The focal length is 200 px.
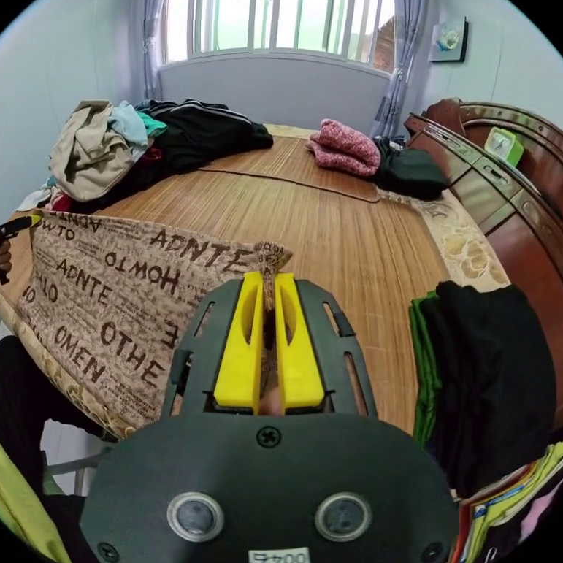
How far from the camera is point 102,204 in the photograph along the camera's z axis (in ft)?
1.565

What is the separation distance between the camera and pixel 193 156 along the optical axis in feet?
2.017

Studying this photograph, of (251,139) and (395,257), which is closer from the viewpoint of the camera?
(395,257)

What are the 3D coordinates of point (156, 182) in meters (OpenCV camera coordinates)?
(-0.428, -0.346, 0.577)

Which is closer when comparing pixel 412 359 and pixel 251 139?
pixel 412 359

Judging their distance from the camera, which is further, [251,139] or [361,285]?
[251,139]

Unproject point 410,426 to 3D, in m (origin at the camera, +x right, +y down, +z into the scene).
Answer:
(0.198, 0.216, 0.223)

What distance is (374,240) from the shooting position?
48.4cm

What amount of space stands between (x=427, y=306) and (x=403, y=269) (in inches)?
5.72

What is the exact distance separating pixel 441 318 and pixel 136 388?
17.72 inches

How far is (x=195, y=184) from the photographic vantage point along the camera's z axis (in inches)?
22.46

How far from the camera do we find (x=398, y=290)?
39.2 cm

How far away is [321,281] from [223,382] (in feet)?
1.091

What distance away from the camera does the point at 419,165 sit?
2.126 ft

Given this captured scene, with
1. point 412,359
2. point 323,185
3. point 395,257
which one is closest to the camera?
point 412,359

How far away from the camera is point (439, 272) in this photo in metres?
0.447

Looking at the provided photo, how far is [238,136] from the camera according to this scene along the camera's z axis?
0.695 meters

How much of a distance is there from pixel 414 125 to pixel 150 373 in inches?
70.29

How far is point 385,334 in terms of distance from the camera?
323 mm

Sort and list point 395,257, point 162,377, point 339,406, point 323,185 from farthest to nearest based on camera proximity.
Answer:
point 323,185
point 395,257
point 162,377
point 339,406

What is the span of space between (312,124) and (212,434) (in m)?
2.079

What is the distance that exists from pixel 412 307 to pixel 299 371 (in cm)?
38.7

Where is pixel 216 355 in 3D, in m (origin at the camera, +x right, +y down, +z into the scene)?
(-0.024, 0.028, 0.071)
